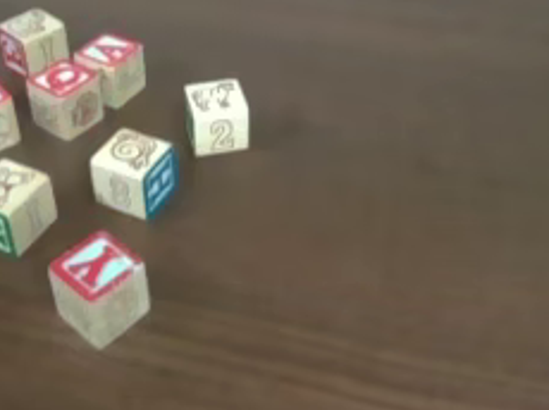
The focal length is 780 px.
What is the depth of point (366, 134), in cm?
45.8
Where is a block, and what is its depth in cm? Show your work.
Location: (101, 294)
Opposite edges: (69, 249), (131, 325)
Span in the image = √((131 - 69)² + (325 - 249)²) = 98 px
Physical span ≈ 4.2 cm
Distance from the camera = focal length × physical span / span in the image = 780 × 4.2 / 98 = 33.4 cm
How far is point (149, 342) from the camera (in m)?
0.336
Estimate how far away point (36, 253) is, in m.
0.375
